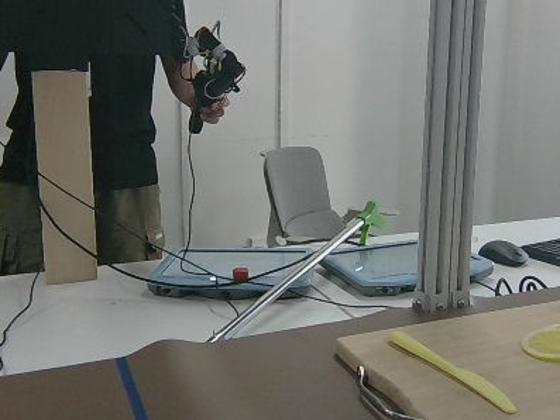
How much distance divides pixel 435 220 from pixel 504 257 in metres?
0.649

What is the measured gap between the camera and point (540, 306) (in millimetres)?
793

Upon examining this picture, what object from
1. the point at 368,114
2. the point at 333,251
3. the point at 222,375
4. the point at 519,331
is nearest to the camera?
the point at 222,375

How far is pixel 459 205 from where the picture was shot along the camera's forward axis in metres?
0.786

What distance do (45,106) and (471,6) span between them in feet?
2.562

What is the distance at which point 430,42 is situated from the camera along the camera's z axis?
2.469 ft

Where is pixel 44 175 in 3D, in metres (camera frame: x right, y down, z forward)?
(-0.427, -0.063, 1.209)

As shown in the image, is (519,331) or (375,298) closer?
(519,331)

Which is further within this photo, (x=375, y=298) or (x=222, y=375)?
(x=375, y=298)

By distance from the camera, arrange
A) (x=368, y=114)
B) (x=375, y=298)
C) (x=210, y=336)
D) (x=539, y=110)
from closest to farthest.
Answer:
(x=210, y=336), (x=375, y=298), (x=539, y=110), (x=368, y=114)

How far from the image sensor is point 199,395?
0.620 meters

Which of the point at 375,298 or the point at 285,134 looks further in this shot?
the point at 285,134

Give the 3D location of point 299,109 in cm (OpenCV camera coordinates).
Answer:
(8.4, -42.9, 277.5)

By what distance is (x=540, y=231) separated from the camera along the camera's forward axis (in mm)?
1643

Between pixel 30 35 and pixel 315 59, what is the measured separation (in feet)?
5.693

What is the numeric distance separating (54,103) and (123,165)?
45.9cm

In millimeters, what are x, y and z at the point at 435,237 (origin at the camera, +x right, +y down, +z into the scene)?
(188, 33, 789)

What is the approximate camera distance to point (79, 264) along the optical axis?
4.119 ft

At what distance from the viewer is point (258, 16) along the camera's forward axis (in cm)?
263.3

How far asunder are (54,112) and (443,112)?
743 millimetres

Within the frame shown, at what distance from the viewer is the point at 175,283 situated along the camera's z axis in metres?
1.173

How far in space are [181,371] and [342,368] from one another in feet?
0.532

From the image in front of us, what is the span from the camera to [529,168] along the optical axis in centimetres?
265.9
